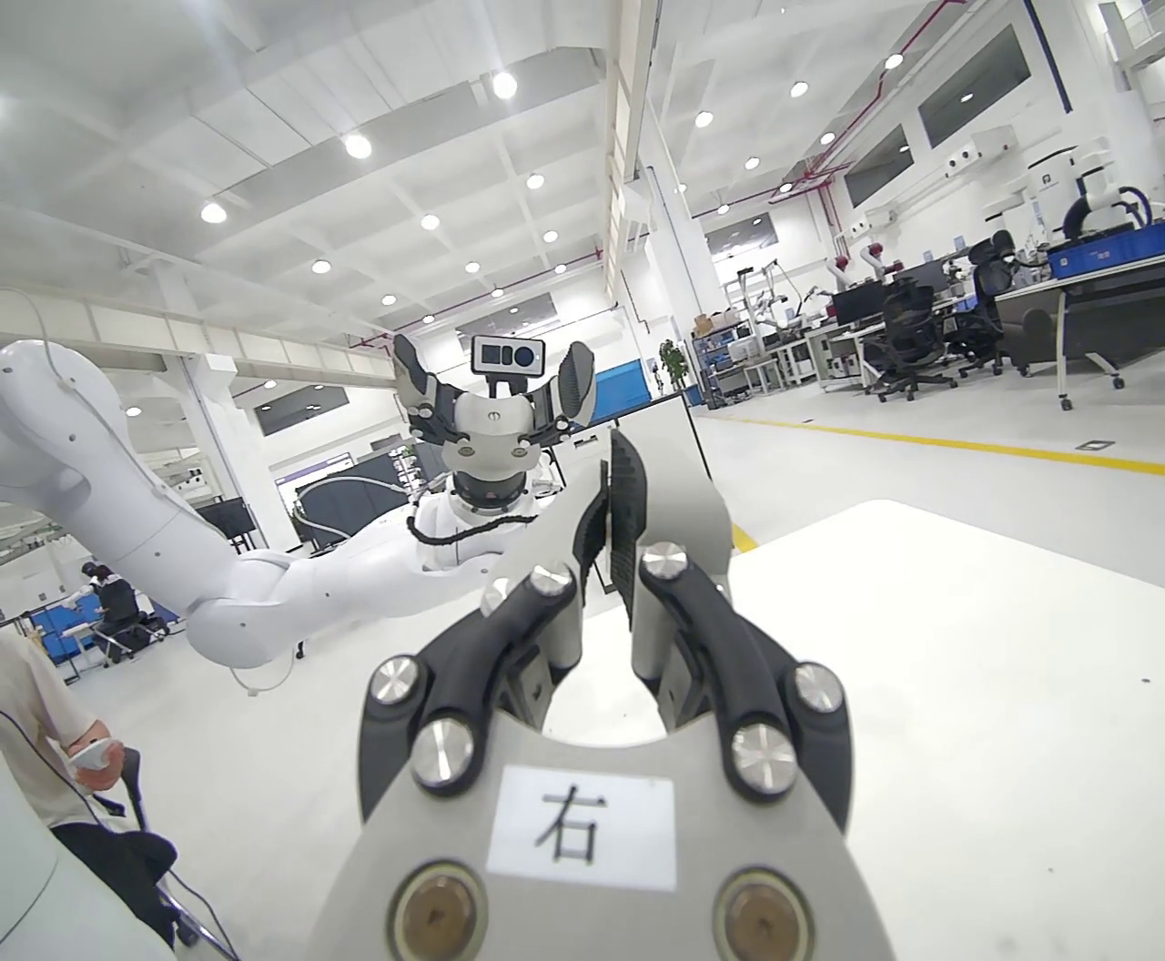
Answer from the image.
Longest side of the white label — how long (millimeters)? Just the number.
23
